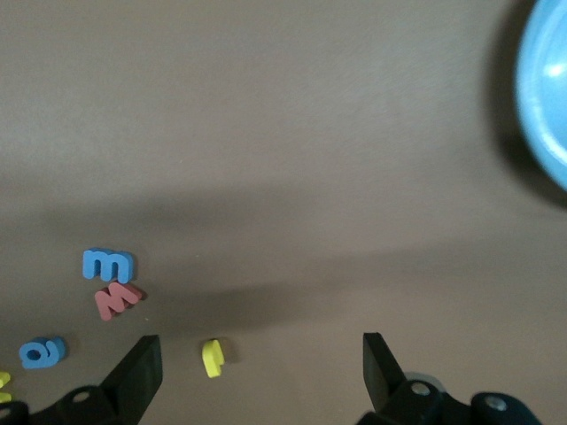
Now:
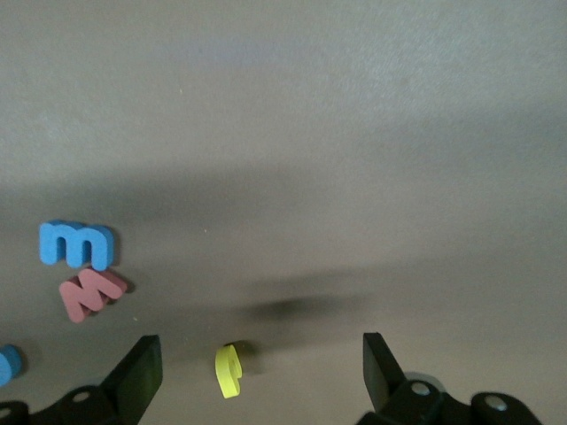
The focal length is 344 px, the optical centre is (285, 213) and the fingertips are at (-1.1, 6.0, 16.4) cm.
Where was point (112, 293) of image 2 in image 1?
[131, 300]
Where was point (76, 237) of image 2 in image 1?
[108, 260]
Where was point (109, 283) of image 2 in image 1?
[129, 293]
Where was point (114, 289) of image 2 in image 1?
[133, 296]
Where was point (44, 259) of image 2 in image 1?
[85, 275]
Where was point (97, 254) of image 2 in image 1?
[122, 272]
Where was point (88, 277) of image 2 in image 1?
[114, 288]
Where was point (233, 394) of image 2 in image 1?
[216, 375]
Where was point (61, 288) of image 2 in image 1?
[96, 295]
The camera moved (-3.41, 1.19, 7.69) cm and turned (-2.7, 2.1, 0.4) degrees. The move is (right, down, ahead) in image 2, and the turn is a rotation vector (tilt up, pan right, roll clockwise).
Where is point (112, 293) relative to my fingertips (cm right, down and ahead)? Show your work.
In image 1: (131, 300)
Lens distortion: small
Corrected for the turn = (131, 300) rotated by (2.7, -2.1, -0.4) degrees = (118, 285)
Disparity in y = 285 − 293 = -8 px, too small to triangulate
Depth ≈ 19.2 cm
Right of the camera = (x − centre x) × depth ÷ focal length = (112 − 285) × 19.2 ÷ 344 = -9.7 cm
Down from the camera = (y − centre y) × depth ÷ focal length = (293 − 213) × 19.2 ÷ 344 = 4.5 cm
Offset = (right, down, depth) − fingertips = (-9.7, 4.5, 19.2) − (-1.1, 6.0, 16.4) = (-8.6, -1.5, 2.8) cm
Is that point where the fingertips would close? no
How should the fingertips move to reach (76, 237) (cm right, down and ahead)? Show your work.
In image 1: (108, 260)
Lens distortion: small
Corrected for the turn = (108, 260) rotated by (2.7, -2.1, -0.4) degrees = (93, 246)
Disparity in x = 93 − 76 = 17 px
Pixels from centre = 93 − 285 = -192 px
Depth = (focal length × move right − pixels from centre × move ahead) ÷ disparity = (344 × (-3.41) − (-192) × 7.69) ÷ 17 = (-1173.04 − (-1476.48)) ÷ 17 = 303.44 ÷ 17 = 17.8 cm
Right of the camera = (x − centre x) × depth ÷ focal length = (76 − 285) × 17.8 ÷ 344 = -10.8 cm
Down from the camera = (y − centre y) × depth ÷ focal length = (237 − 213) × 17.8 ÷ 344 = 1.2 cm
Offset = (right, down, depth) − fingertips = (-10.8, 1.2, 17.8) − (-1.1, 6.0, 16.4) = (-9.7, -4.8, 1.4) cm
Is that point where the fingertips would close? no
